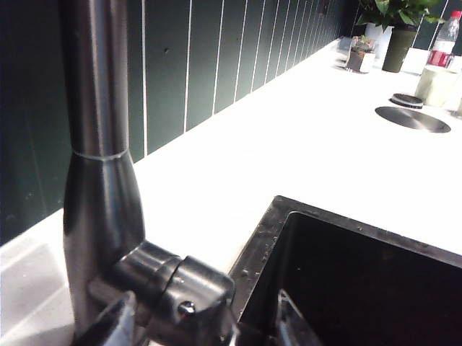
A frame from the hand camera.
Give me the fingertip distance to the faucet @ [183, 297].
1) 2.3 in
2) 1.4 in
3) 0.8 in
1
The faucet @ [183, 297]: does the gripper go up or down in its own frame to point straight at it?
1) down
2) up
1
